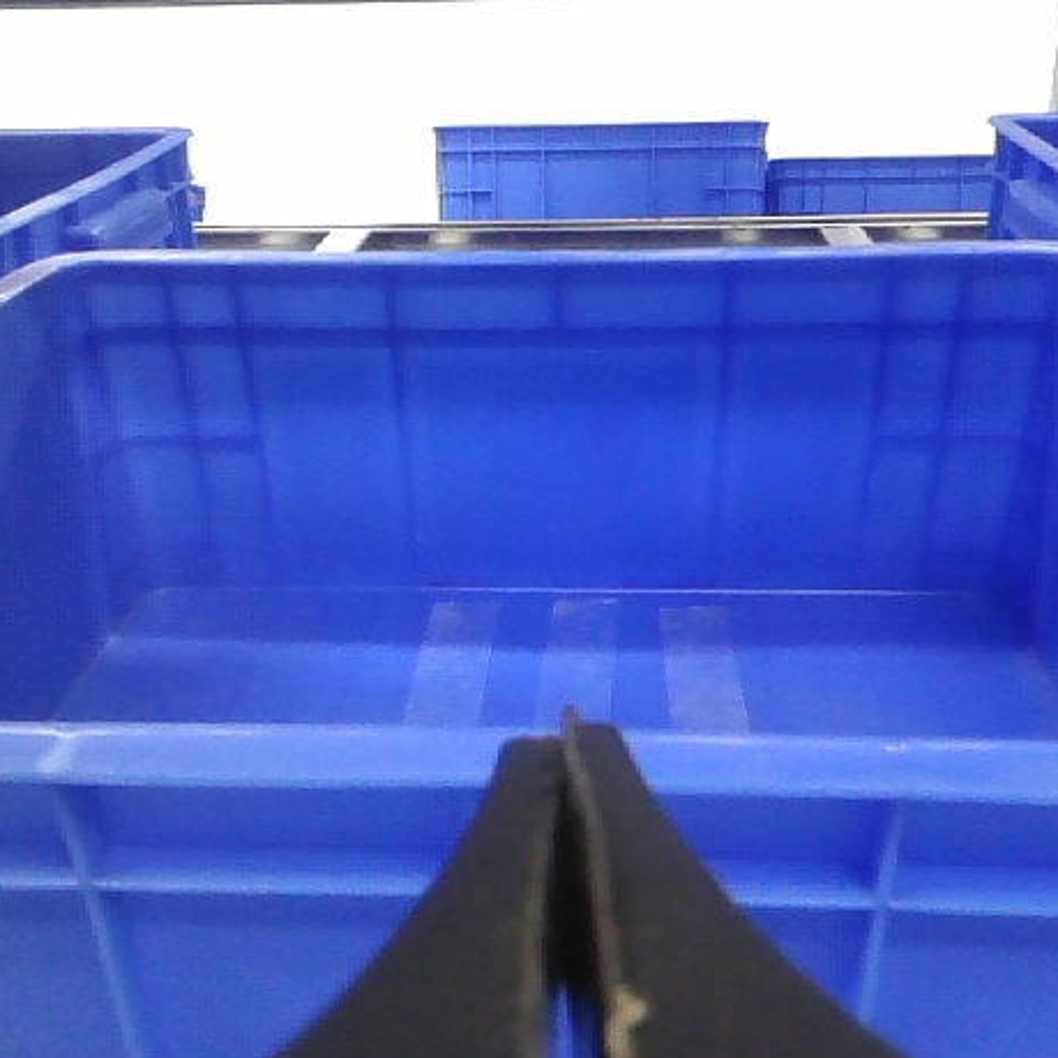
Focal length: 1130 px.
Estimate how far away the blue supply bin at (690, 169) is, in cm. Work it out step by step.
Physical span ≈ 42.0 cm
Edge pixels: (439, 174), (764, 168)
Apparent span = √((764 − 439)² + (174 − 168)²) = 325 px
Distance = focal length × physical span / apparent span = 1130 × 42.0 / 325 = 146.0 cm
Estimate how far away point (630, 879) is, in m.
0.084
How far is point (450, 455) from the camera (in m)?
0.500
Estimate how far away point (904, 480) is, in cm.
49.8
